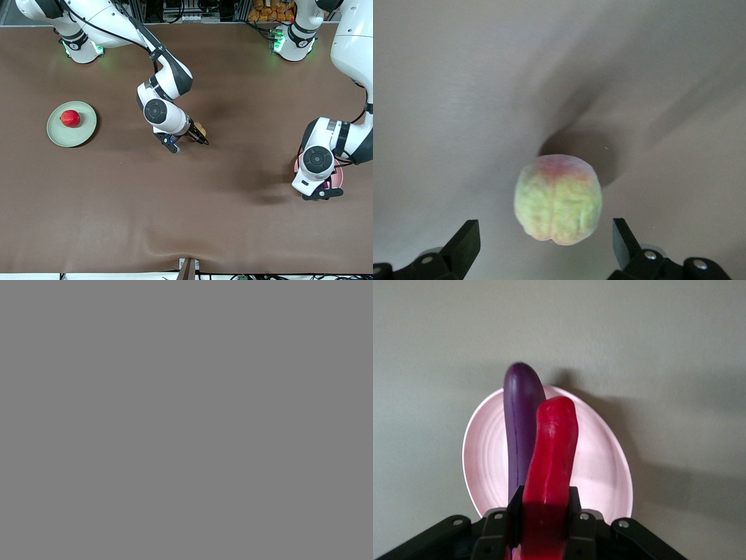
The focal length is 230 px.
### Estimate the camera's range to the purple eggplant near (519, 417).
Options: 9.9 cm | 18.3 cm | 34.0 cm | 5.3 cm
18.3 cm

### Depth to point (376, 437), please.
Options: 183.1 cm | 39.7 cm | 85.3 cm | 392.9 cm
39.7 cm

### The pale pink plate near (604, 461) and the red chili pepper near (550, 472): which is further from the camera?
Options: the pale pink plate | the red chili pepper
the pale pink plate

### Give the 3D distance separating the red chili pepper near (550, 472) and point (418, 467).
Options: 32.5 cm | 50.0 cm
32.5 cm

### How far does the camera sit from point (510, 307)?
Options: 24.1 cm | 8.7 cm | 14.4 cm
24.1 cm

